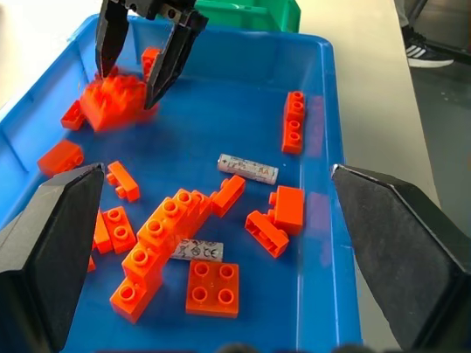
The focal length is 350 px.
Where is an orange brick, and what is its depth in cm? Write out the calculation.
Position in the image: (213, 283)
Edges: (211, 316), (216, 262)
Apparent span = sqrt((216 - 211)**2 + (316 - 262)**2) = 54 px
Physical span ~ 3.1 cm
Depth = focal length * physical span / apparent span = 350 * 3.1 / 54 = 20.1 cm
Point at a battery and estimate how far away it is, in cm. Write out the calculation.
Position in the image: (254, 170)
Edges: (217, 161), (276, 176)
Apparent span = sqrt((276 - 217)**2 + (176 - 161)**2) = 61 px
Physical span ~ 4.6 cm
Depth = focal length * physical span / apparent span = 350 * 4.6 / 61 = 26.4 cm
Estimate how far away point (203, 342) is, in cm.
19.3
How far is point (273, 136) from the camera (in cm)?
30.1
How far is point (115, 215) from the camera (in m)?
0.239
